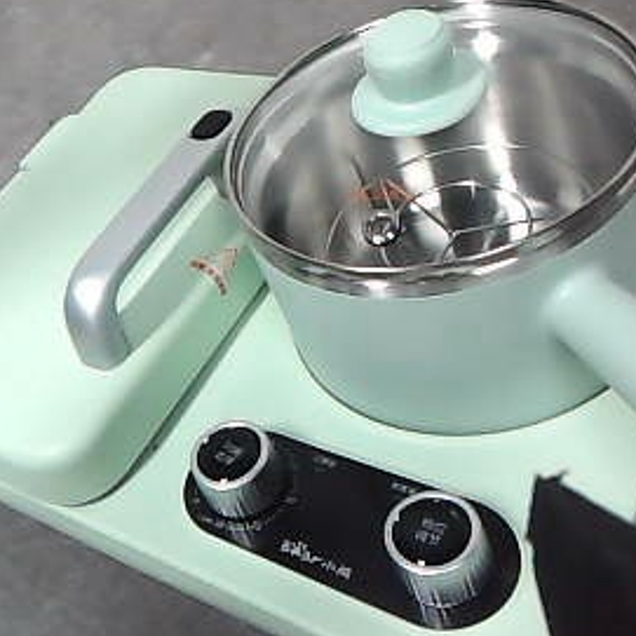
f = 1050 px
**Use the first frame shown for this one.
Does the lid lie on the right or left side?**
right

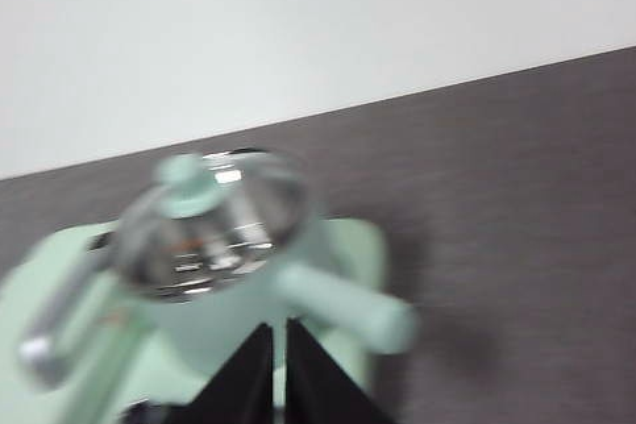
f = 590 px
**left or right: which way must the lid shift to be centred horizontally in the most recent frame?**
right

